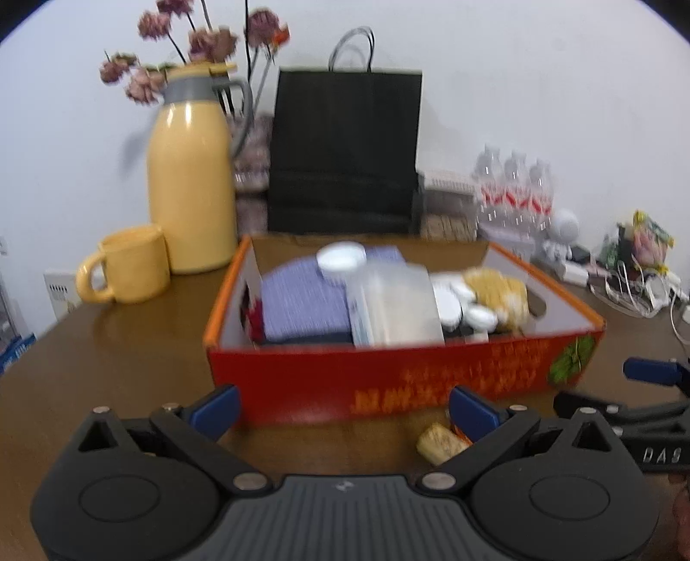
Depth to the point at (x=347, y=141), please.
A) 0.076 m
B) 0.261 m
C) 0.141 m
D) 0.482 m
D
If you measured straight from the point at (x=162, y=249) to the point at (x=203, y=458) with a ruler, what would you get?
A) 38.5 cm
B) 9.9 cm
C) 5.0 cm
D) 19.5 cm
A
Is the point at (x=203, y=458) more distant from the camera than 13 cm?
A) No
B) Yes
A
